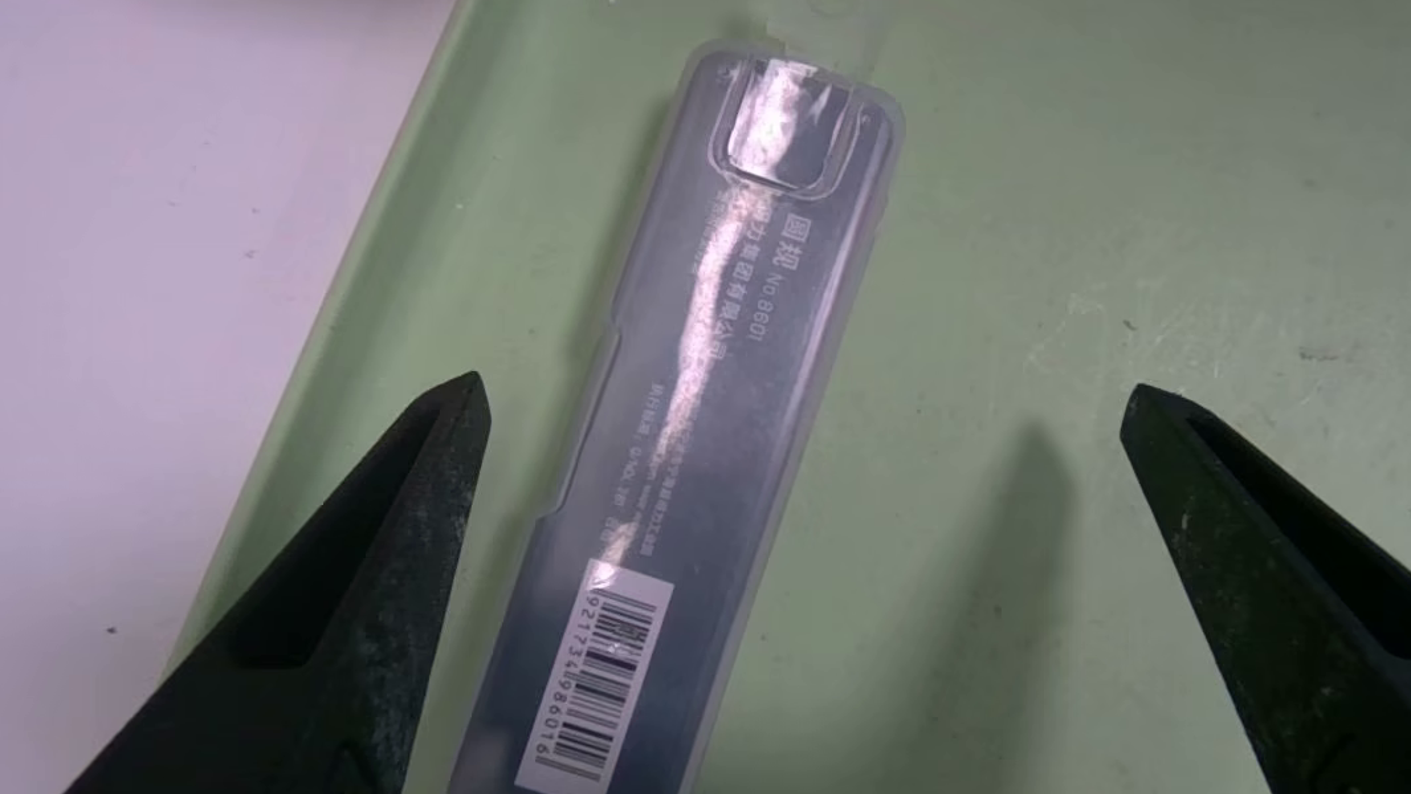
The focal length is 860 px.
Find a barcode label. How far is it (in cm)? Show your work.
Position in the image: (596, 674)
Edges: (552, 670), (636, 698)
Apparent size = √((636 - 552)² + (698 - 670)²) = 89 px
Physical size ≈ 1.3 cm
Distance from the camera = focal length × physical size / apparent size = 860 × 1.3 / 89 = 12.6 cm
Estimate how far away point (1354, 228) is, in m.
0.15
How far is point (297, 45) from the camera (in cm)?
15.2
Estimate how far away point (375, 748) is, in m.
0.08
